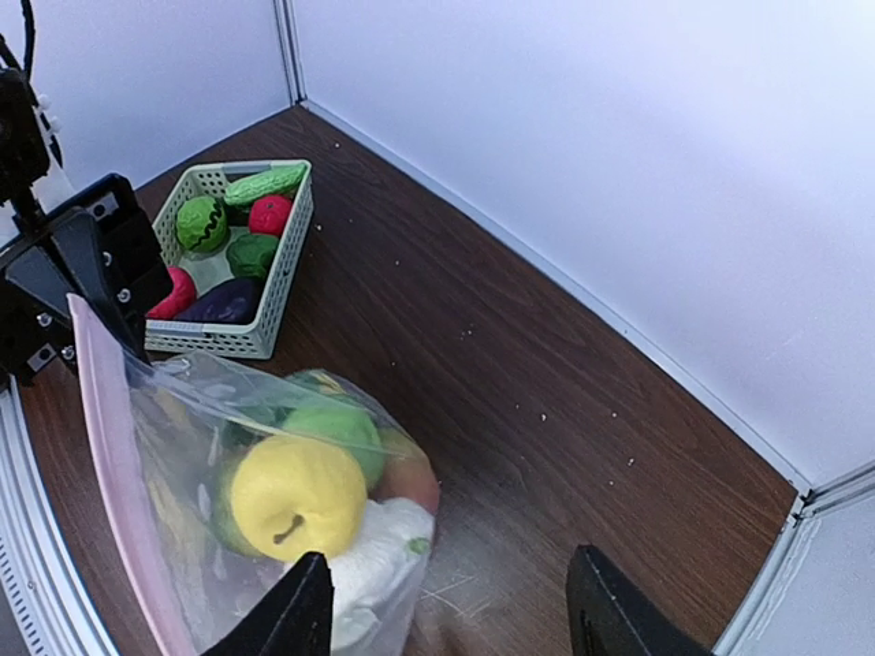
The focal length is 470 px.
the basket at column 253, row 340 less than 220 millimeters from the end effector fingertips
no
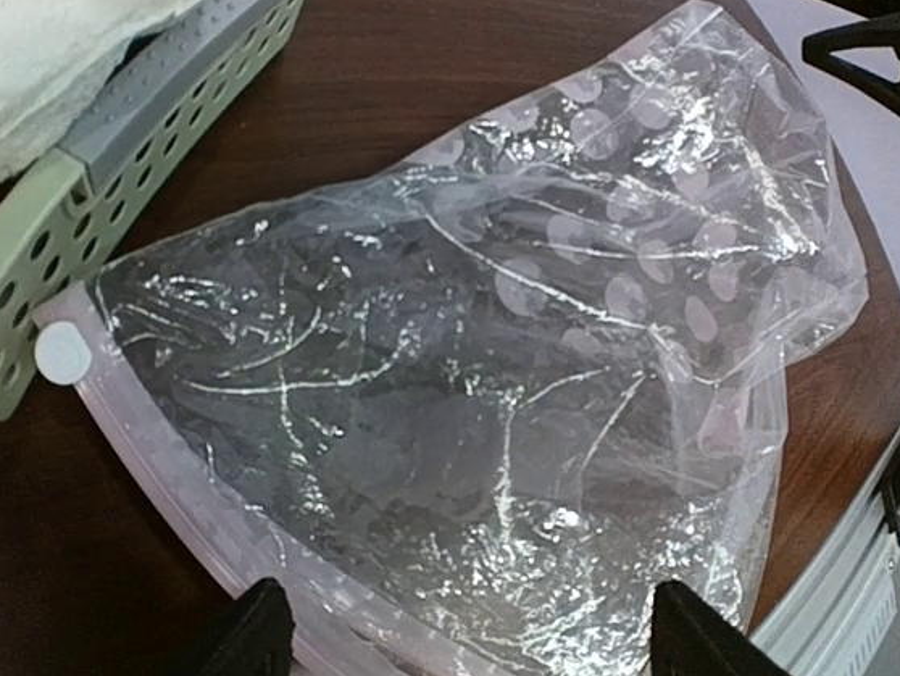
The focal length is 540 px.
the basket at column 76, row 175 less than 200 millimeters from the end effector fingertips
yes
